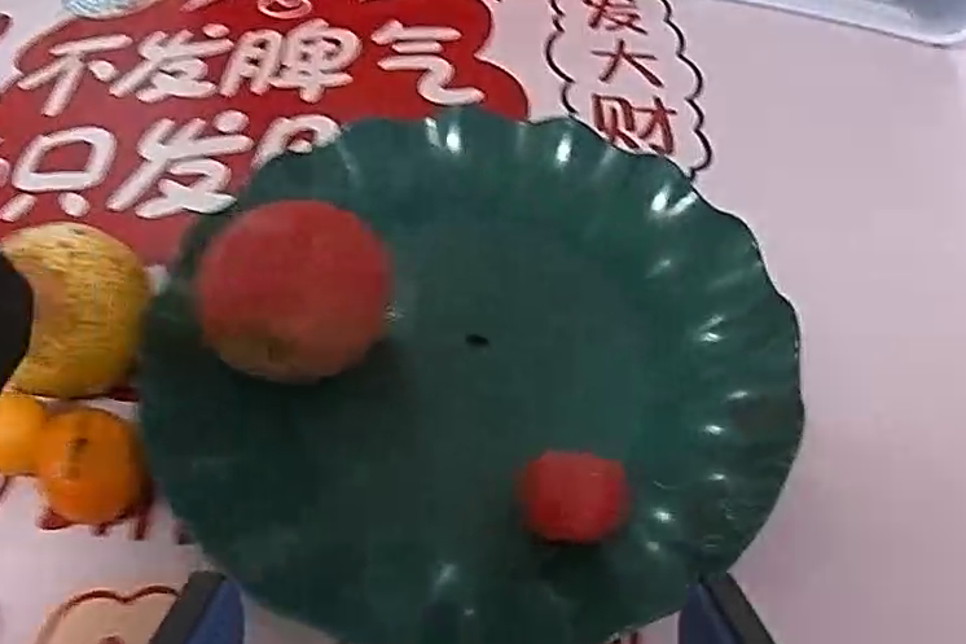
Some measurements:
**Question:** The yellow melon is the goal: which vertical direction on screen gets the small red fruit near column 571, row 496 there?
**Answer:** up

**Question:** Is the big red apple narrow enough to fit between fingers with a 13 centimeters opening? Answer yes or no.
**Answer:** yes

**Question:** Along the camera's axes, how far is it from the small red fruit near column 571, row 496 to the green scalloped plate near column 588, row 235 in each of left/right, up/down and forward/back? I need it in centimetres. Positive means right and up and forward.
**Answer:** (1.9, 9.4, 8.6)

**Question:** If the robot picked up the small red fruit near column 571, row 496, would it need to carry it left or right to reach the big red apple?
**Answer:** left

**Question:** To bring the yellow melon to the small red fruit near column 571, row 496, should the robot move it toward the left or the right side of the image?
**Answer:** right

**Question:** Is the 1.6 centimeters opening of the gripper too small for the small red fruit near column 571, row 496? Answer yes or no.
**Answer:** yes

